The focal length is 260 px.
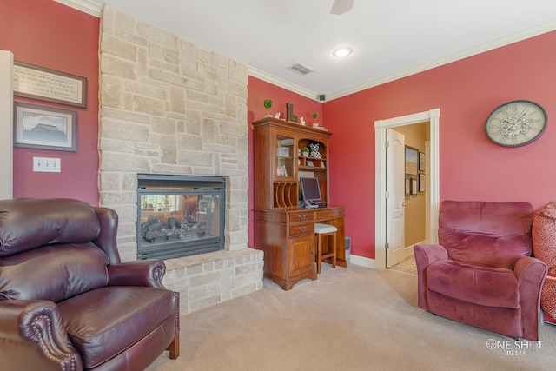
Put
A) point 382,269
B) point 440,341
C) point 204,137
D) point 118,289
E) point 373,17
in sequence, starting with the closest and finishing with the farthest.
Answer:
point 118,289, point 440,341, point 373,17, point 204,137, point 382,269

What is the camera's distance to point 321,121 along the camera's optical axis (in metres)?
4.43

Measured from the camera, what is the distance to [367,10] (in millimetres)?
2234

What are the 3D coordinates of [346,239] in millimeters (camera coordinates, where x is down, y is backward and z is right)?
(808, -3883, 1023)

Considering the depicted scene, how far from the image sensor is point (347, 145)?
160 inches

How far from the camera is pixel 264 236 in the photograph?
3264 mm

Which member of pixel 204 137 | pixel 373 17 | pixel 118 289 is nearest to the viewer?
pixel 118 289

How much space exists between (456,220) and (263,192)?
2.11m

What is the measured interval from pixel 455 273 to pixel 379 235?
5.13ft

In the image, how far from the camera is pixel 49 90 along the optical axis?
2012 mm

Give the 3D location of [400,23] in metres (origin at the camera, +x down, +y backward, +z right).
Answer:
(-1.51, -2.41, 1.14)

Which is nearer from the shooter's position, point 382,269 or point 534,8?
point 534,8

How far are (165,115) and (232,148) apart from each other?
82 centimetres

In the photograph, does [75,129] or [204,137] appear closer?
[75,129]

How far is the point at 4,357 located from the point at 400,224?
419 centimetres

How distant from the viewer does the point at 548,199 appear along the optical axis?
2408mm

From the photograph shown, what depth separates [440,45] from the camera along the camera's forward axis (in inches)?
111

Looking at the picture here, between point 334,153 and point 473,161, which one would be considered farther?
point 334,153

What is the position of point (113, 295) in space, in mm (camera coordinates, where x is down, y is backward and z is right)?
(648, -1519, -966)

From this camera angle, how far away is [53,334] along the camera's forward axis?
1.12m

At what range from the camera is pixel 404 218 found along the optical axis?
421cm

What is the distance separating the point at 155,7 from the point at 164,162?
1340mm

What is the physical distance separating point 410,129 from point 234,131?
3.18 m
